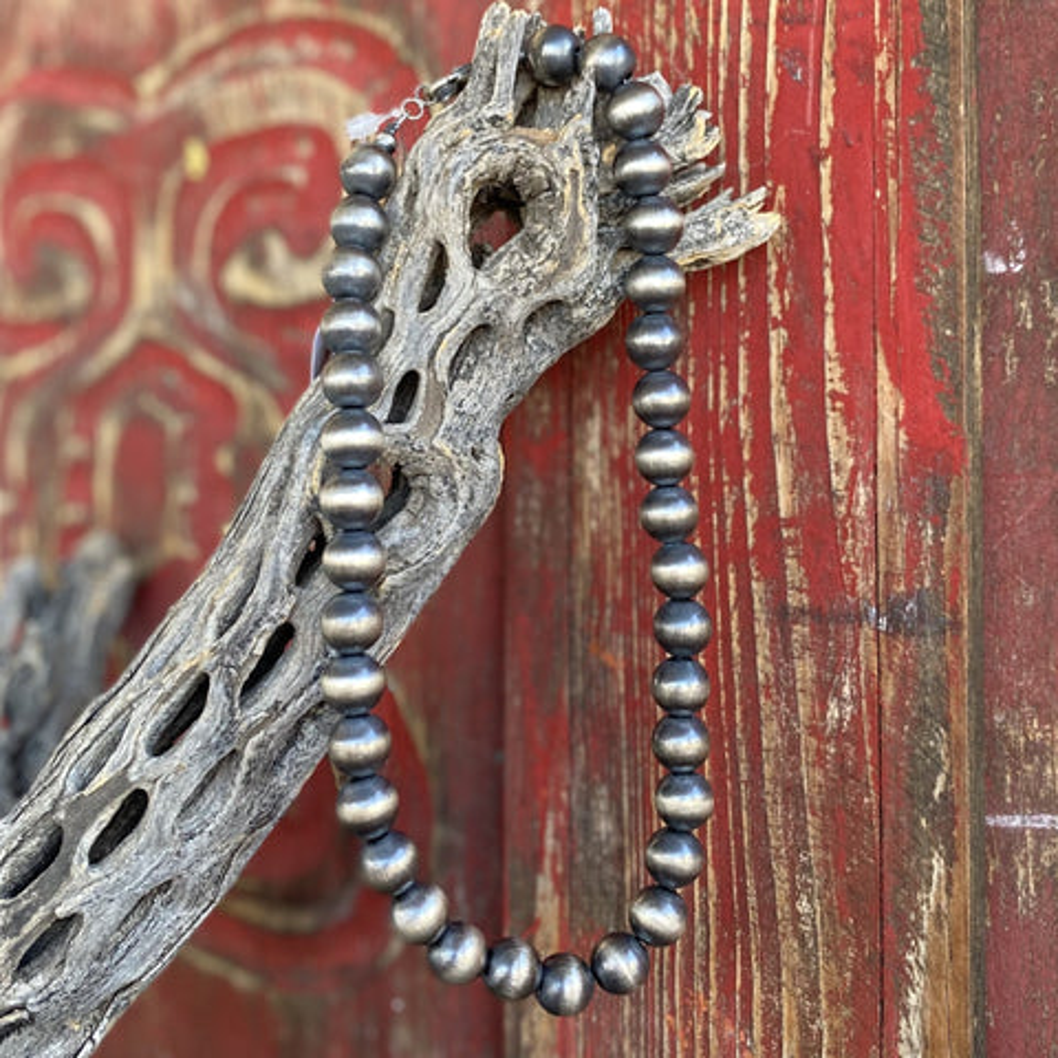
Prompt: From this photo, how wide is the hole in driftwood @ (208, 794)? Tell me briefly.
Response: Approximately 0.6 cm.

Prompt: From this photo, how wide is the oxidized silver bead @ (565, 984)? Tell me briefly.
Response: Approximately 1.2 cm.

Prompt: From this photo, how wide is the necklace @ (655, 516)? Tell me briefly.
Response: Approximately 7.3 cm.

